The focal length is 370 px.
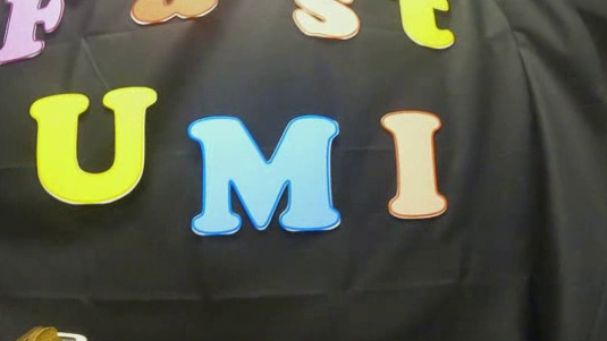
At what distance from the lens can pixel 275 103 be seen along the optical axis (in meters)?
0.856

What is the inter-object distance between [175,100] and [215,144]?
0.157 m

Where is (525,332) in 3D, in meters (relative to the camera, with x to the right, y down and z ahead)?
(0.684, 0.474, 0.819)

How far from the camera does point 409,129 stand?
900 mm

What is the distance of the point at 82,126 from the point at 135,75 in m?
0.192

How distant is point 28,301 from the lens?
66.2cm

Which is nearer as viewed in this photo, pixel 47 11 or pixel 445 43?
pixel 47 11

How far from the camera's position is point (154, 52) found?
817 millimetres

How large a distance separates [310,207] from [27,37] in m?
0.920

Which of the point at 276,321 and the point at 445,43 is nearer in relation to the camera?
the point at 276,321

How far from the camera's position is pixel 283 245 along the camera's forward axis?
2.664ft

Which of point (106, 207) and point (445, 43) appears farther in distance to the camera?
point (445, 43)

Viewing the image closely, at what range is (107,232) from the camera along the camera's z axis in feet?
2.431

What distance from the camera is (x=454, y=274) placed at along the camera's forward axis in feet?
2.810

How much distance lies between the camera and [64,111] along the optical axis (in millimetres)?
744

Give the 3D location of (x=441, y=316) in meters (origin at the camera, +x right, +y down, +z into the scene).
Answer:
(0.381, 0.405, 0.836)

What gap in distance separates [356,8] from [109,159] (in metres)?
0.808

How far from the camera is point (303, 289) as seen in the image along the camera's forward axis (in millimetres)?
806

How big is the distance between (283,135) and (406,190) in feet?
1.093

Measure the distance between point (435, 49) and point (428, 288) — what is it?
739 mm

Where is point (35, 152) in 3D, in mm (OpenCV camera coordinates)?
(-636, -78, 713)
